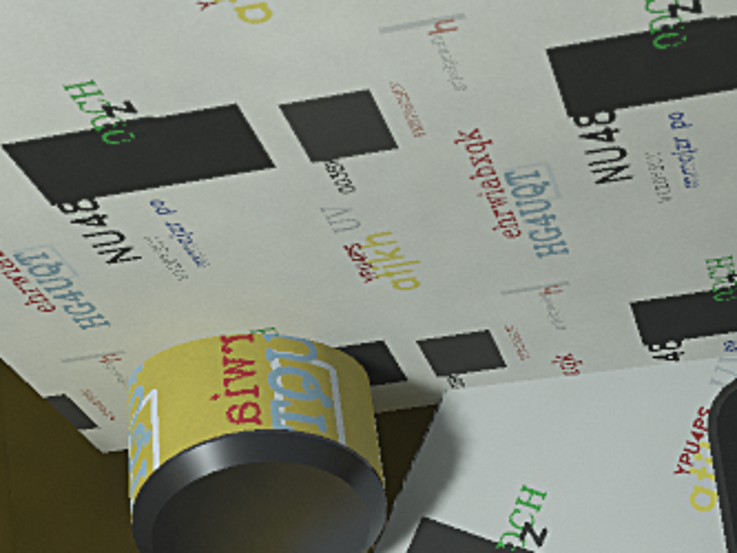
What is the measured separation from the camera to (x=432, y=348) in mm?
407

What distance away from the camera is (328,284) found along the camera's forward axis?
1.243 ft

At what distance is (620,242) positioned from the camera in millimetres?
368

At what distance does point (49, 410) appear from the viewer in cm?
49.0

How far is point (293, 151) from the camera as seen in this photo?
335mm

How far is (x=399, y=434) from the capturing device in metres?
0.47

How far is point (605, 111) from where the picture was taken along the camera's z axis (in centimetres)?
32.6

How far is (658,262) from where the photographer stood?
375mm

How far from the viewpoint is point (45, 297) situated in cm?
38.0
